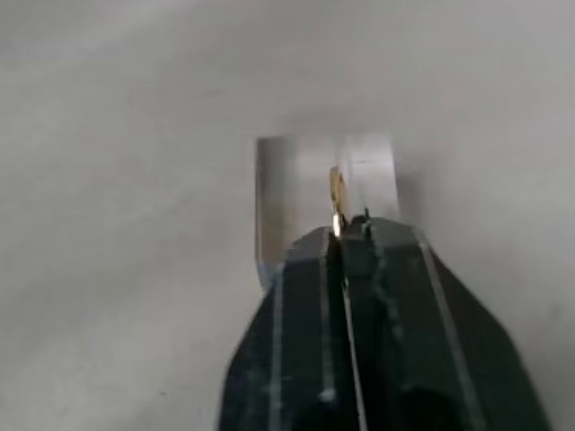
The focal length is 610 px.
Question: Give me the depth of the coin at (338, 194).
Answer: 123 millimetres

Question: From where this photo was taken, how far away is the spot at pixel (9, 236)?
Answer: 130 millimetres

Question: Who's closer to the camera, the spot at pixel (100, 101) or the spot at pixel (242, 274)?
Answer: the spot at pixel (242, 274)

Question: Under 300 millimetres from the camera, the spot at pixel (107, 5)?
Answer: yes

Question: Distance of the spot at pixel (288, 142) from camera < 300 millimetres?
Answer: yes

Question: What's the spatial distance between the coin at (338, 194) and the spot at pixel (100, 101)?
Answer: 67 millimetres

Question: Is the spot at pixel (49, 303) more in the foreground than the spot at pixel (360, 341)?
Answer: no

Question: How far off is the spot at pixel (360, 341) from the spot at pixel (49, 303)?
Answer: 76 millimetres

